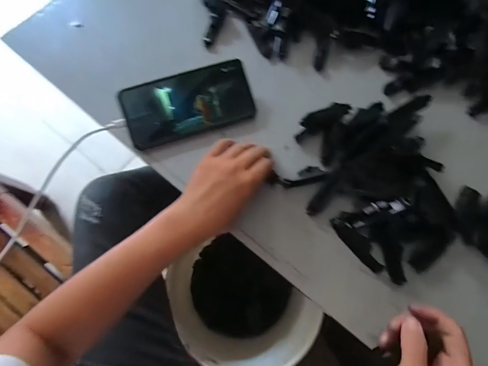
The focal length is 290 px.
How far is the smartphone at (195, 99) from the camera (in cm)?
37.9
